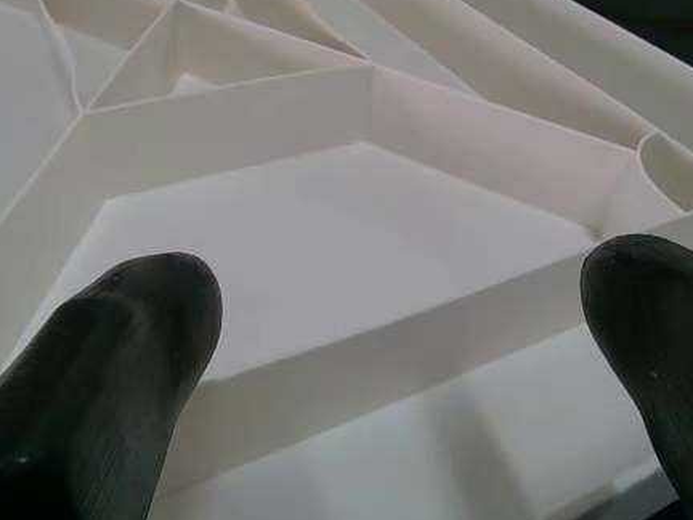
1. What's the length of the vector from the point at [448, 430] to the point at [562, 138] in m?
about 0.088 m
2. What's the length of the vector from the point at [419, 448] to the point at [459, 369] in m?
about 0.021 m
3. What's the length of the vector from the point at [64, 246] to the point at [267, 211] in m?
about 0.055 m
